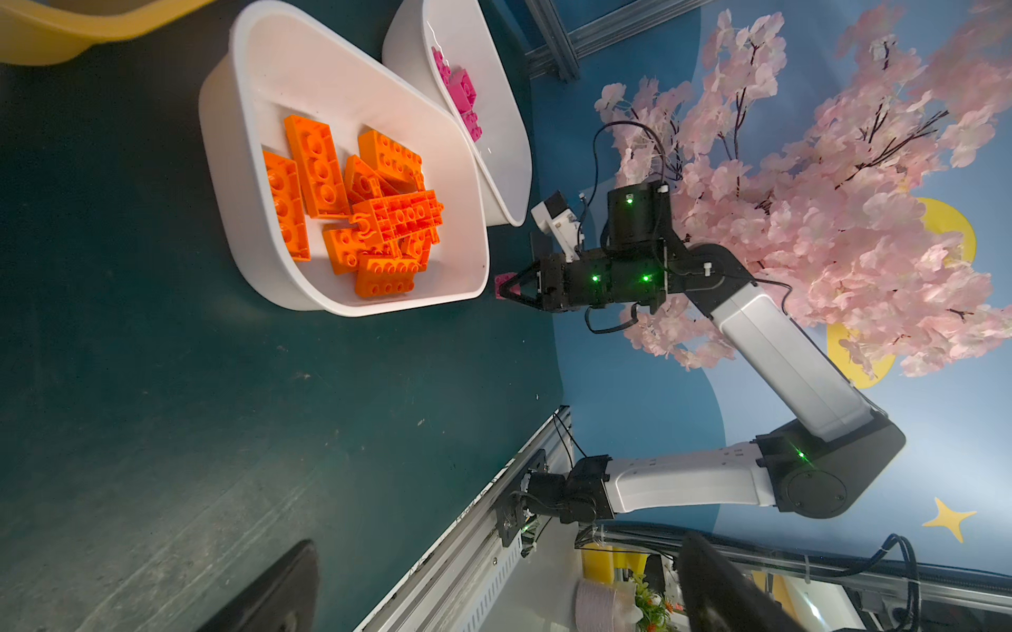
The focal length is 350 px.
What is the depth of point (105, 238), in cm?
16.9
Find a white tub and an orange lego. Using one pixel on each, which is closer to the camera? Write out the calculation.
White tub: at (290, 69), depth ≈ 22.8 cm
Orange lego: at (311, 141), depth ≈ 25.8 cm
Depths: 22.8 < 25.8
Answer: white tub
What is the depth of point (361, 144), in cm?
30.4
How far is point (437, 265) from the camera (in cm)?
39.4
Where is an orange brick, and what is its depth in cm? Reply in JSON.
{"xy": [385, 154], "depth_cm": 30.6}
